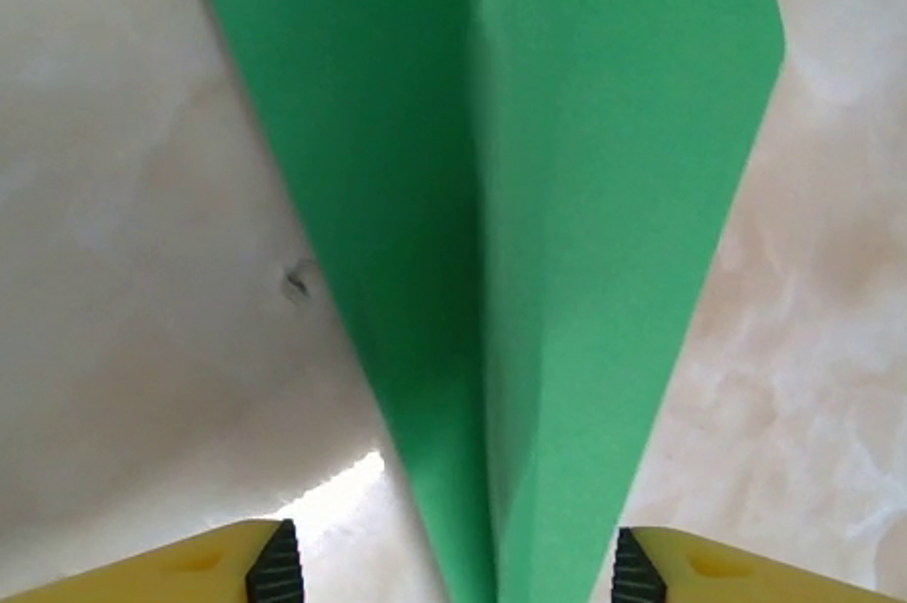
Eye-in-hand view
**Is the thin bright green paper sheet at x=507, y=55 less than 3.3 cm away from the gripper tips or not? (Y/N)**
N

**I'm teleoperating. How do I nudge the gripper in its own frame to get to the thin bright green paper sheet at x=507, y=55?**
0.7 cm to the right; 4.9 cm up; 5.6 cm forward

